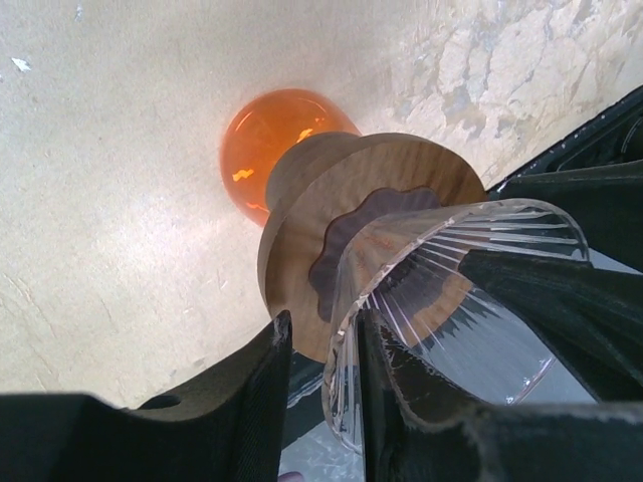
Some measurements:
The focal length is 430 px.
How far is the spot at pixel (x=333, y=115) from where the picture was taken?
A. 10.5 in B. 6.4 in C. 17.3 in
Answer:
A
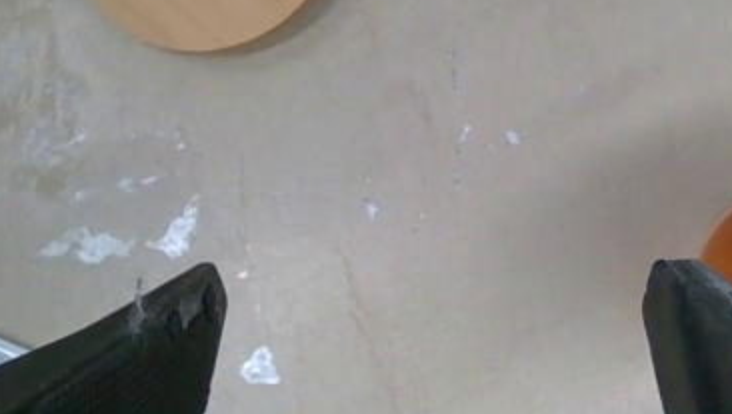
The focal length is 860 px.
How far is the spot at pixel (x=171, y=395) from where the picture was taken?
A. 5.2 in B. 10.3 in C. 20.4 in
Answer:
A
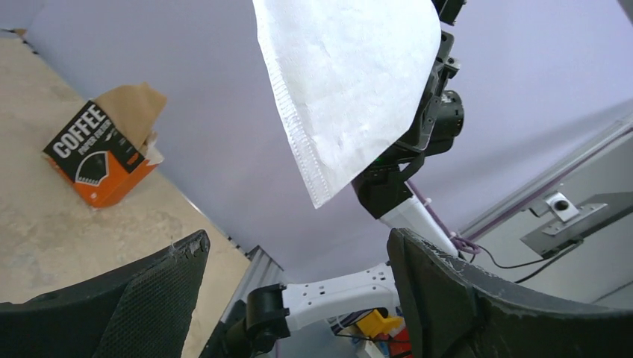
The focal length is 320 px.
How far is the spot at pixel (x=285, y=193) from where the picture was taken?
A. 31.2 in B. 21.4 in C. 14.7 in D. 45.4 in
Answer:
A
